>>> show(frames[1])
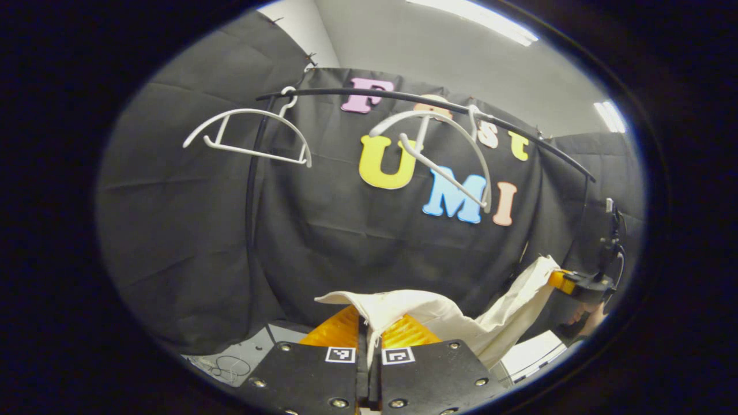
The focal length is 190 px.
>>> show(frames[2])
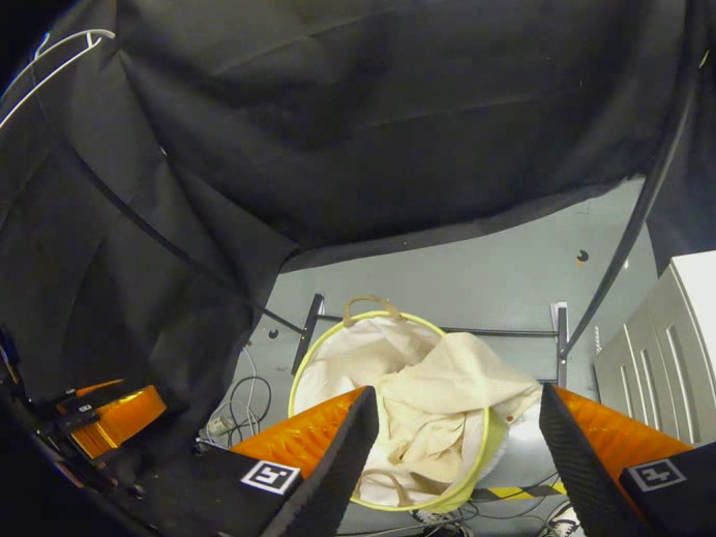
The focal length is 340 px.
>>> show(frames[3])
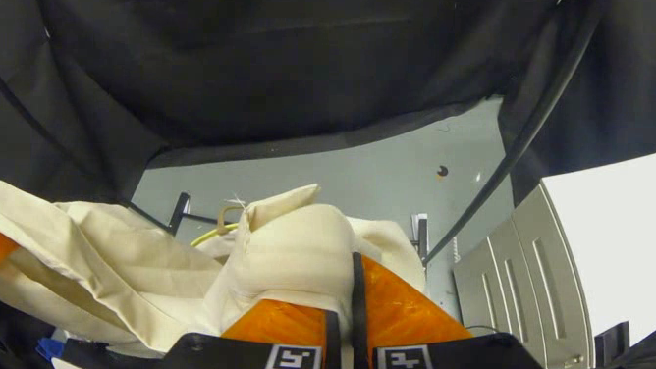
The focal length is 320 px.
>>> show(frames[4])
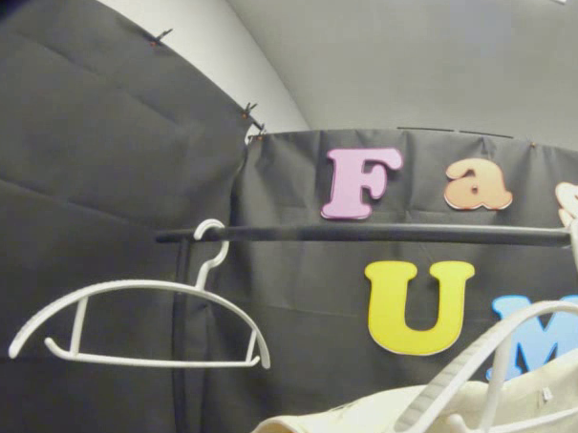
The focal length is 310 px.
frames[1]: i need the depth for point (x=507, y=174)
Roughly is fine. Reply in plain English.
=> It's roughly 0.96 m from the lens.
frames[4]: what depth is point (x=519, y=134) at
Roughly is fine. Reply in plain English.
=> Looks like 2.38 m.
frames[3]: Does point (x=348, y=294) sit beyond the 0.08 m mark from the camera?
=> Yep.
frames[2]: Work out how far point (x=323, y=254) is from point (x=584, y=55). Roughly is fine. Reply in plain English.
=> They're about 1.25 m apart.
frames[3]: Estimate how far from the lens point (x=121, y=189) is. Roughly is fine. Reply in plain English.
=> Its depth is about 1.08 m.
